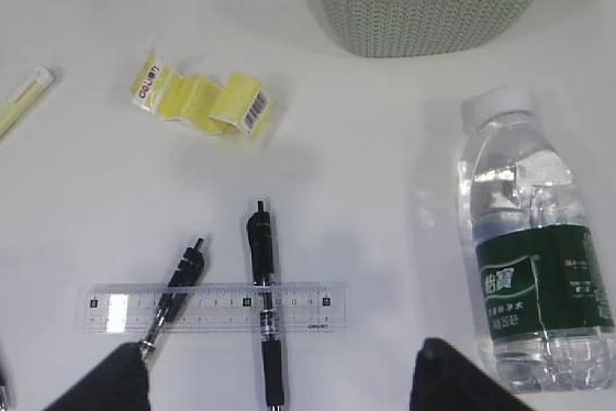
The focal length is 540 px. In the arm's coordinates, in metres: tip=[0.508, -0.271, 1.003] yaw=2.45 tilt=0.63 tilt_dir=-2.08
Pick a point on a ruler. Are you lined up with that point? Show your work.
Ruler: pixel (309, 307)
Spot straight below the gripper: (315, 349)
Offset right in the picture ≈ -0.003 m
Offset up in the picture ≈ 0.027 m
Picture right, in the arm's axes = (cos(yaw), sin(yaw)) = (cos(2.45), sin(2.45)) = (-0.770, 0.638)
Picture up, in the arm's axes = (-sin(yaw), cos(yaw)) = (-0.638, -0.770)
Move = offset right * picture right + offset up * picture up = -0.003 * (-0.770, 0.638) + 0.027 * (-0.638, -0.770) = (-0.015, -0.023) m
New position = tip + move = (0.508, -0.271) + (-0.015, -0.023) = (0.493, -0.294) m
Length of the move = sqrt((-0.015)^2 + (-0.023)^2) = 0.027 m
Lined up (within 0.02 m)? 0.027 >= 0.02, so no
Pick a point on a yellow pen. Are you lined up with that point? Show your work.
Yellow pen: pixel (33, 87)
Spot straight below the gripper: (315, 349)
Offset right in the picture ≈ -0.207 m
Offset up in the picture ≈ 0.195 m
Picture right, in the arm's axes = (cos(yaw), sin(yaw)) = (cos(2.45), sin(2.45)) = (-0.770, 0.638)
Picture up, in the arm's axes = (-sin(yaw), cos(yaw)) = (-0.638, -0.770)
Move = offset right * picture right + offset up * picture up = -0.207 * (-0.770, 0.638) + 0.195 * (-0.638, -0.770) = (0.035, -0.282) m
New position = tip + move = (0.508, -0.271) + (0.035, -0.282) = (0.543, -0.553) m
Length of the move = sqrt(0.035^2 + (-0.282)^2) = 0.284 m
Lined up (within 0.02 m)? 0.284 >= 0.02, so no
